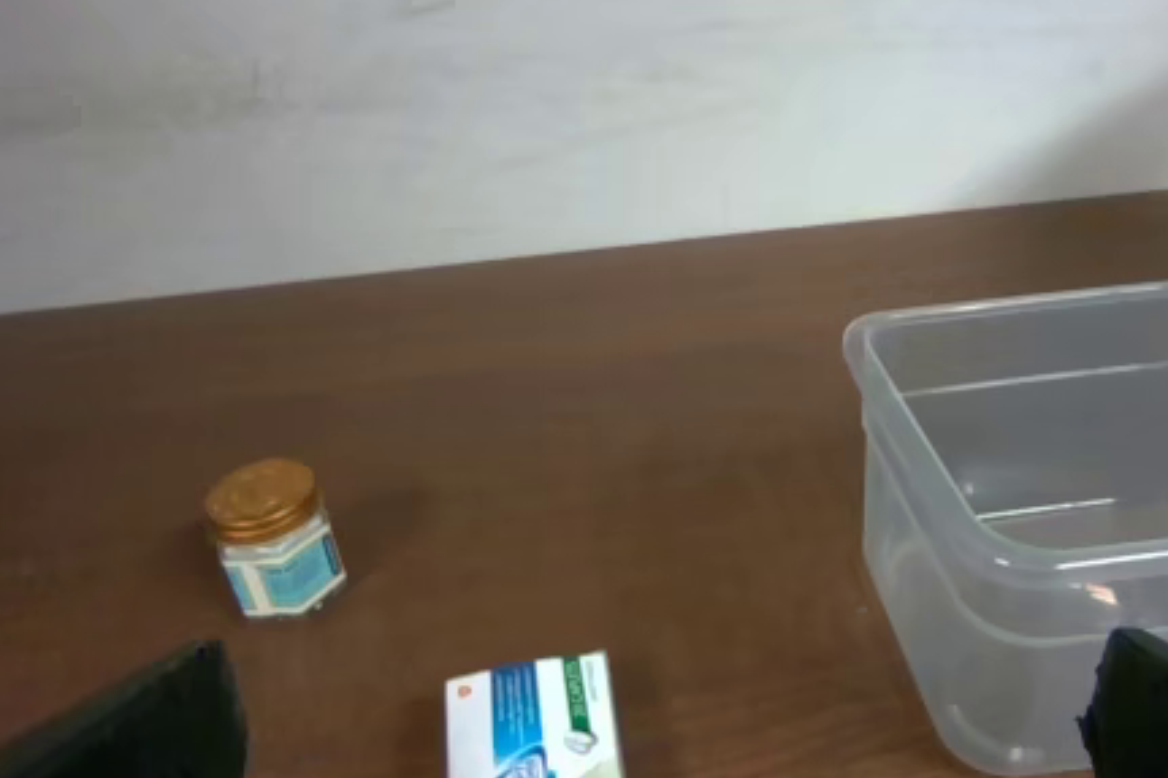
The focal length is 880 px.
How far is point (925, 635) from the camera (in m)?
0.28
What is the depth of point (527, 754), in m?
0.25
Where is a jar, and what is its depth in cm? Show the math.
Location: (272, 529)
Opposite edges: (250, 464), (297, 614)
Span in the image = sqrt((297 - 250)^2 + (614 - 464)^2) = 157 px
Physical span: about 6.0 cm
Distance from the camera = focal length * physical span / span in the image = 880 * 6.0 / 157 = 33.6 cm
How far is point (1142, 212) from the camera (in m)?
0.64
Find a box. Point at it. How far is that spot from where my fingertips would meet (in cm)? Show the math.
Where the fingertips would meet: at (668, 682), depth: about 9.5 cm
Box: at (537, 763), depth: about 24.8 cm
Ahead = object depth - fingertip depth = 24.8 - 9.5 = 15.3 cm
Right of the fingertips: about -3.9 cm
Down from the fingertips: about 7.7 cm
Total distance = sqrt(ahead^2 + right^2 + down^2) = sqrt(15.3^2 + (-3.9)^2 + 7.7^2) = 17.6 cm
